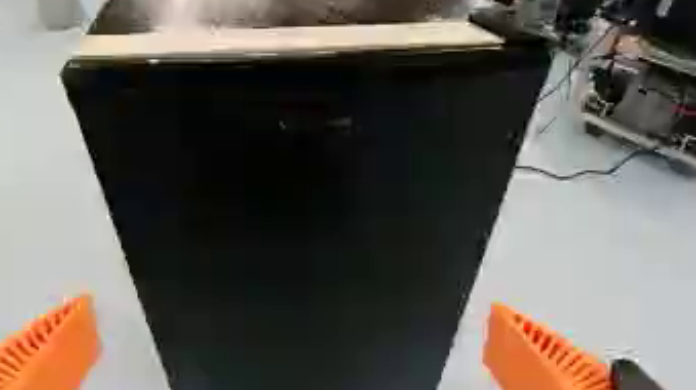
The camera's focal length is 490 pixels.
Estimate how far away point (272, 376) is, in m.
0.796
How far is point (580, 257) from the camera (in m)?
1.347
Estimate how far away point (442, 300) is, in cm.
70.0
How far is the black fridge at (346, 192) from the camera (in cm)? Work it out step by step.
Actual size ≈ 45.7 cm
Opposite edges: (108, 204), (507, 184)
Size in the image = √((507 - 108)² + (204 - 184)²) = 400 px
Distance = focal length · actual size / size in the image = 490 · 45.7 / 400 = 56.0 cm
